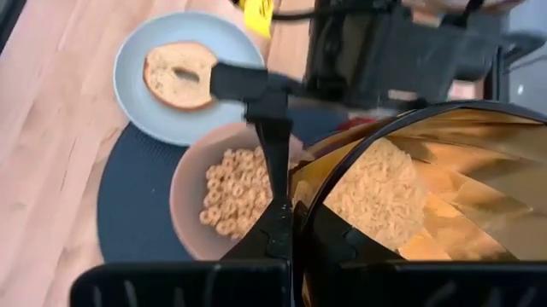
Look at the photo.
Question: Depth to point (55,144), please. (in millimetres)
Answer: 343 mm

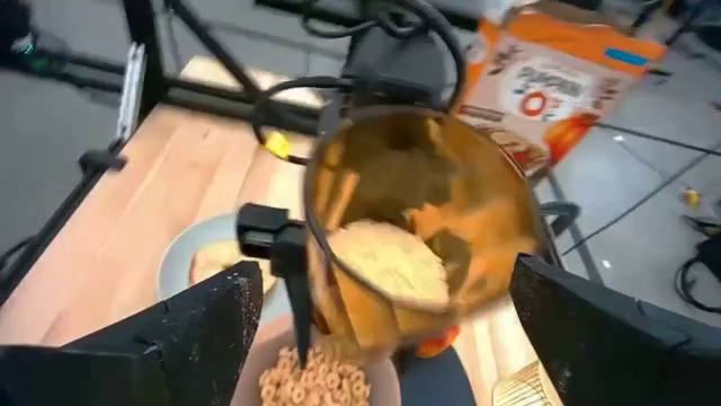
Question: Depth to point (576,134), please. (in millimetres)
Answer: 561 mm

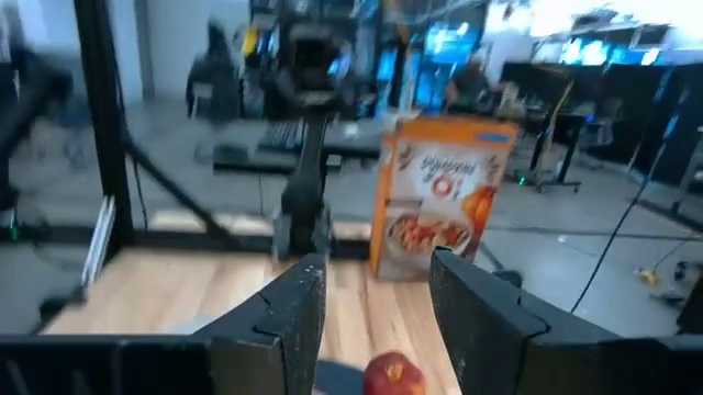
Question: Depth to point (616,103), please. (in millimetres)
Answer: 4742 mm

